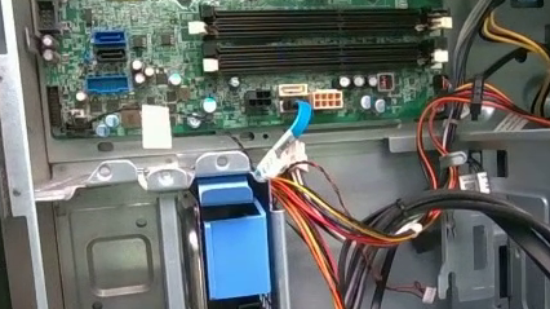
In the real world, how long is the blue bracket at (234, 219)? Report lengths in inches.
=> It's about 1.6 inches long.
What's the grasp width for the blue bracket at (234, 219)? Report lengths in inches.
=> 0.8 inches wide.
